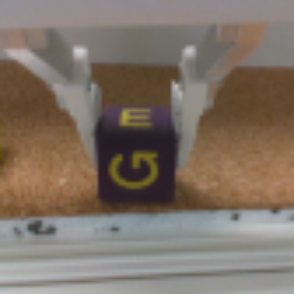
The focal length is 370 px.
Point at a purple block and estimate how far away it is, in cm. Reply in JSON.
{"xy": [120, 145], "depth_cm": 16.8}
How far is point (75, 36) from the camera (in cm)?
43.8
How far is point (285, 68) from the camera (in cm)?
47.2
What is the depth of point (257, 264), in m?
0.17
